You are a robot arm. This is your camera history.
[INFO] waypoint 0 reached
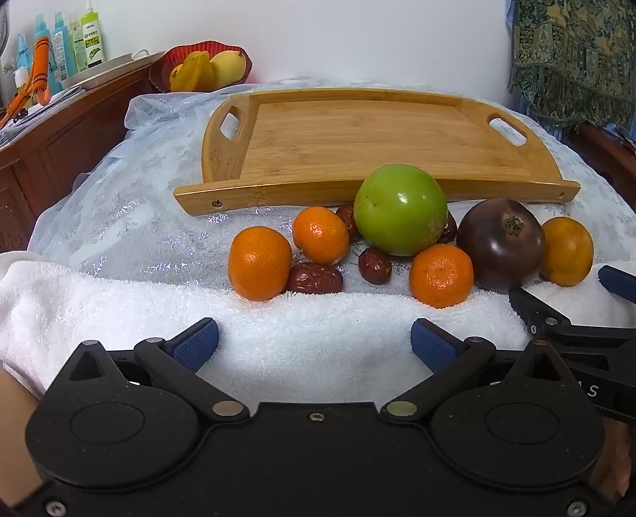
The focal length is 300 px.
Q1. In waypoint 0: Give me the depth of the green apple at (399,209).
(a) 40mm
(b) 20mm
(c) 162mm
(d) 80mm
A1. (c)

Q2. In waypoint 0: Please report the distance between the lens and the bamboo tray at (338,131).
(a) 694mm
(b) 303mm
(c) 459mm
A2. (b)

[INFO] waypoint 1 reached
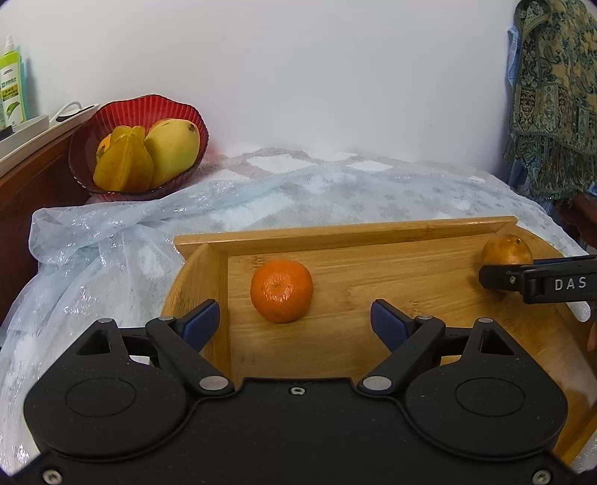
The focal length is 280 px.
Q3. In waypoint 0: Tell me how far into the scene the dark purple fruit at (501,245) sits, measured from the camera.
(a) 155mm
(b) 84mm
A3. (a)

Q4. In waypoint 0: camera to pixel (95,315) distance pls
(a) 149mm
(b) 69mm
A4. (a)

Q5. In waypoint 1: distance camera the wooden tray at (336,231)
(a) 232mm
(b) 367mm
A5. (a)

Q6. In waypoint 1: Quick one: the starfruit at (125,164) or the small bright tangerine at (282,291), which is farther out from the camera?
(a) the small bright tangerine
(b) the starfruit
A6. (b)

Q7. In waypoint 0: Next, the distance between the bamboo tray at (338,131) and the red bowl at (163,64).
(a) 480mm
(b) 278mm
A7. (a)

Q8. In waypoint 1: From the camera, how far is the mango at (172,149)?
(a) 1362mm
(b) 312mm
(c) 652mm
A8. (b)

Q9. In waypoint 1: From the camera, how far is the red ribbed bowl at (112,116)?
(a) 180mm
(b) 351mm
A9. (b)

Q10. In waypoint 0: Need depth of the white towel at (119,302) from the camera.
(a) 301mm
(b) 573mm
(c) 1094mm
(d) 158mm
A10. (d)

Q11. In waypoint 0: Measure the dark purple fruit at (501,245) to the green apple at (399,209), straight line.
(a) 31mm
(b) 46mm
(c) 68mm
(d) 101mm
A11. (c)

